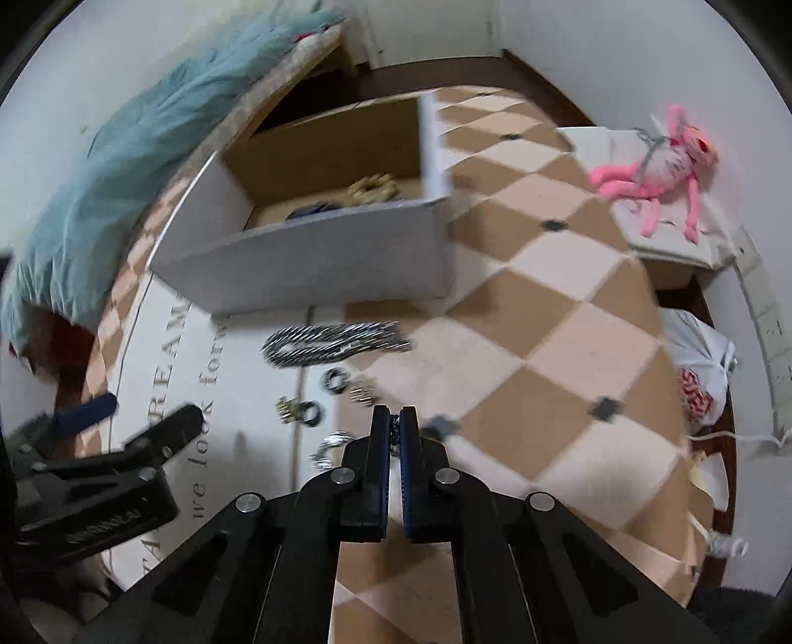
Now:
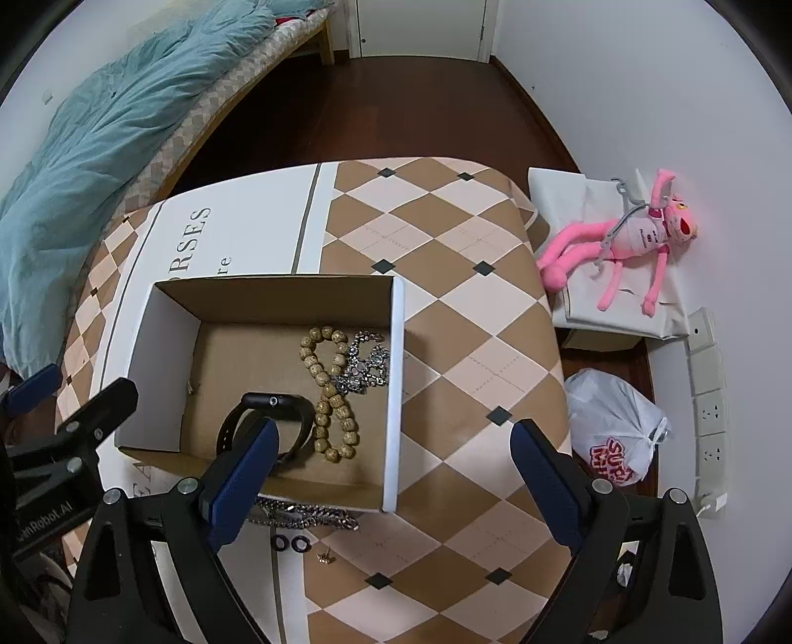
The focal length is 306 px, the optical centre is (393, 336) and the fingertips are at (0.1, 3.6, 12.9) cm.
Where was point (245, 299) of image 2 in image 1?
[294, 156]
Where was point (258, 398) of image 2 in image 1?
[302, 211]
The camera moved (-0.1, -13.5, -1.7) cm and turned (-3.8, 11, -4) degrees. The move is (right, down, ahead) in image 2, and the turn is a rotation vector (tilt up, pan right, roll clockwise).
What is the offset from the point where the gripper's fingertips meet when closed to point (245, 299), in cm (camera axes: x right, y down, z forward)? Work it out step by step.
Same point in image 1: (294, 156)
Lens distortion: too large to triangulate
Depth by eye: about 19.1 cm
Right of the camera: about -10.1 cm
Down from the camera: about -2.5 cm
From the fingertips = (right, down, depth) - fingertips = (-10.1, -2.5, 19.1) - (0.1, 3.6, 12.9) = (-10.2, -6.1, 6.2) cm
Between the fingers? no
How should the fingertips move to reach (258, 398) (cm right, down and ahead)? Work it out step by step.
Same point in image 1: (302, 211)
Lens distortion: too large to triangulate
Depth by eye: about 17.6 cm
Right of the camera: about -8.5 cm
Down from the camera: about 3.9 cm
From the fingertips = (right, down, depth) - fingertips = (-8.5, 3.9, 17.6) - (0.1, 3.6, 12.9) = (-8.6, 0.3, 4.7) cm
Between the fingers? no
